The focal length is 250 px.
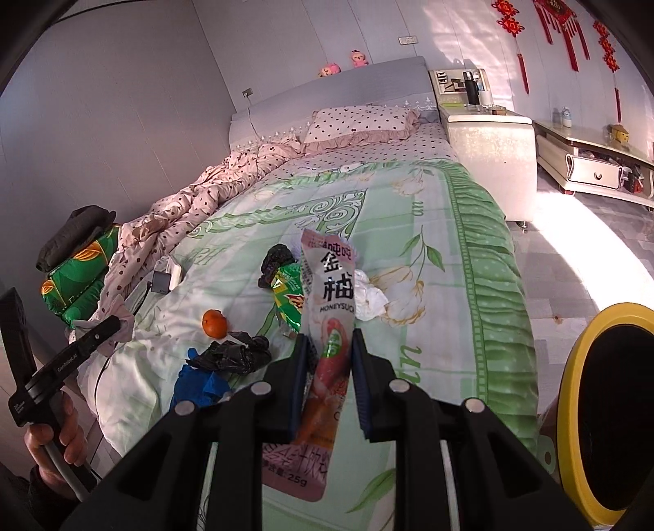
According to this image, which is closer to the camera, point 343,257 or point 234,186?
point 343,257

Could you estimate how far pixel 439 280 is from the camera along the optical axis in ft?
1.04

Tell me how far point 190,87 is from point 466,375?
9.360 ft

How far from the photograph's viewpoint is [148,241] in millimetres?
930

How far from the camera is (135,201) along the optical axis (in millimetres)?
1436

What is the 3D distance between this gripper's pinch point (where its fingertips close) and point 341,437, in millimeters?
140

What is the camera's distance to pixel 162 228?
3.447ft

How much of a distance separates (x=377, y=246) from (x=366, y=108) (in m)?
1.57

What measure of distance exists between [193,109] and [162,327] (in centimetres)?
234.9

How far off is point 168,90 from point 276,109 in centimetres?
109.5

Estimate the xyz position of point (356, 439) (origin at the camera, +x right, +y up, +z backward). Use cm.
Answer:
(2.7, -15.1, -20.0)

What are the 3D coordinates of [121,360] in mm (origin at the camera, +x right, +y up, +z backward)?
(-437, -173, -378)

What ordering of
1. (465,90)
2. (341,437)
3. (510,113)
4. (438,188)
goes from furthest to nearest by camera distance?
(465,90) → (510,113) → (438,188) → (341,437)

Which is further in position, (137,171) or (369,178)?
(137,171)

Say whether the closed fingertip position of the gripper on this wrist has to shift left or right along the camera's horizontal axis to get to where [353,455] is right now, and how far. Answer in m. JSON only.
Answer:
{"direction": "right", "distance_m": 0.023}

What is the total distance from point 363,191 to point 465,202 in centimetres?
28.3

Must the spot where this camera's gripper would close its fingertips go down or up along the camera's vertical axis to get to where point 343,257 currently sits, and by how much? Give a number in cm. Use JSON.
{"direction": "up", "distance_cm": 4.8}

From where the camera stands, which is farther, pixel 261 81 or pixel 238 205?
pixel 261 81

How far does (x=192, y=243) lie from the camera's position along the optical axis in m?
0.83

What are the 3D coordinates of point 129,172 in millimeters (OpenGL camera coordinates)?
(-1509, 805, -1343)

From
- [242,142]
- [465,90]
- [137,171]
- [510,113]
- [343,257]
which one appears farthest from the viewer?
[242,142]

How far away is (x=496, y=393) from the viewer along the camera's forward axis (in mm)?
185

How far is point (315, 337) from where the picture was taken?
0.11 m

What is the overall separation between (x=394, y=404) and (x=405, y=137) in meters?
1.54

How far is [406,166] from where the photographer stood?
67.6cm

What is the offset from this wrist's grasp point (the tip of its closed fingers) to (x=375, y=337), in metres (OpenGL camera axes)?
(0.056, -0.034, -0.161)

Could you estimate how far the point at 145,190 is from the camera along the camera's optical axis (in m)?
1.50
